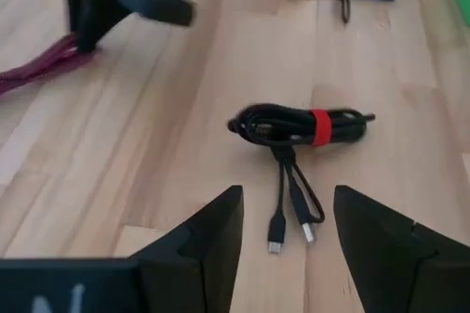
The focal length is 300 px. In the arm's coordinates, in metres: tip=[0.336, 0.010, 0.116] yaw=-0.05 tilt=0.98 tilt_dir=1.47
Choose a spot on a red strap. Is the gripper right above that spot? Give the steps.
Red strap: pixel (322, 139)
Going straight down, the gripper lands at: (267, 279)
Error right in the image ≈ 0.043 m
Error up in the image ≈ 0.098 m
Image right, in the arm's axes = (cos(yaw), sin(yaw)) = (cos(-0.05), sin(-0.05)) = (0.999, -0.050)
Image up, in the arm's axes = (-sin(yaw), cos(yaw)) = (0.050, 0.999)
Move = error right × image right + error up × image up = 0.043 × (0.999, -0.050) + 0.098 × (0.050, 0.999) = (0.048, 0.096) m
Goal = tip + move = (0.336, 0.010) + (0.048, 0.096) = (0.384, 0.106) m
Length of the move = √(0.048² + 0.096²) = 0.107 m
Lined up (within 0.02 m)? 0.107 ≥ 0.02, so no
